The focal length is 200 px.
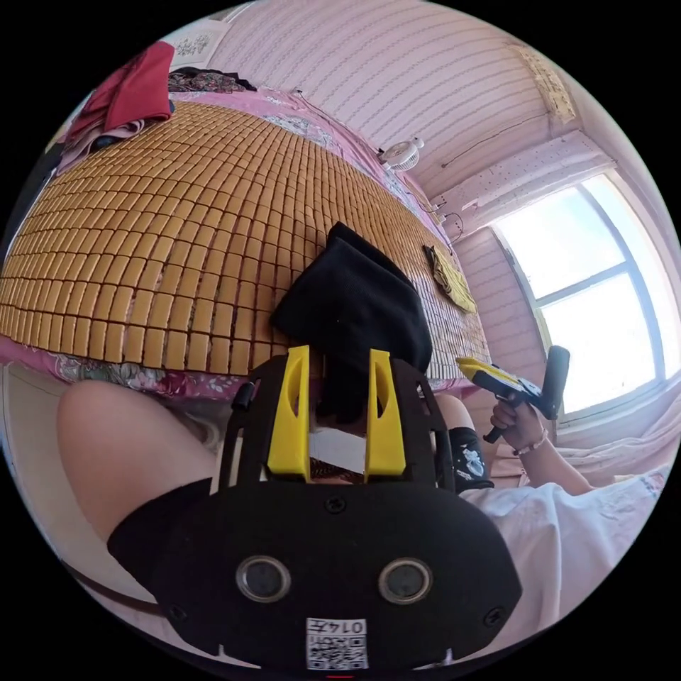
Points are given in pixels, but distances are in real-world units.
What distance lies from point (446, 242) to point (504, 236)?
0.98m

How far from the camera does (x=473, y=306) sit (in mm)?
866

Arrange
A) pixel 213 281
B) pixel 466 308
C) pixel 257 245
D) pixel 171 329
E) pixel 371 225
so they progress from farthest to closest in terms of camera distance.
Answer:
pixel 466 308
pixel 371 225
pixel 257 245
pixel 213 281
pixel 171 329

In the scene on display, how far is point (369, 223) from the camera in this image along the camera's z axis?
55.4cm

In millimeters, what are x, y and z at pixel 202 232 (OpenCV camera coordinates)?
(-206, -170, 219)

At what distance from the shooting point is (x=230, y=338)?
8.67 inches

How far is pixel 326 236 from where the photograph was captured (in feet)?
1.27

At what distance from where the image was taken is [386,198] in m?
0.74

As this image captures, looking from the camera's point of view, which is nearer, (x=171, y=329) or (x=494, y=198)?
(x=171, y=329)

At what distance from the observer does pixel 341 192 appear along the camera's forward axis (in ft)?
1.66

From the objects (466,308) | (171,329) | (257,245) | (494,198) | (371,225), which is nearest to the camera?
(171,329)

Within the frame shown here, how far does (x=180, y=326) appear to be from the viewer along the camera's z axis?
0.18 m

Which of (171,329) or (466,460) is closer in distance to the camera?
(171,329)

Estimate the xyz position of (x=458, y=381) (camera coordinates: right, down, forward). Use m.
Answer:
(0.429, 0.122, 0.659)

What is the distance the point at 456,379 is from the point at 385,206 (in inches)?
28.80

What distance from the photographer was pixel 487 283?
158.8 centimetres

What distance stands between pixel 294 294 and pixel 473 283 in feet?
6.80

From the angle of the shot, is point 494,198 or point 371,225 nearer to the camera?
point 371,225

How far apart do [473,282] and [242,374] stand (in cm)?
217.6

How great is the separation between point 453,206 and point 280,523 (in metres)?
2.65

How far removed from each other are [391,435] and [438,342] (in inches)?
23.29

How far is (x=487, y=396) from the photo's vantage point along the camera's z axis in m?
1.52

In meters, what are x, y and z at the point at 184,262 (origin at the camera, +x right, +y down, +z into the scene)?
(-0.206, -0.111, 0.195)
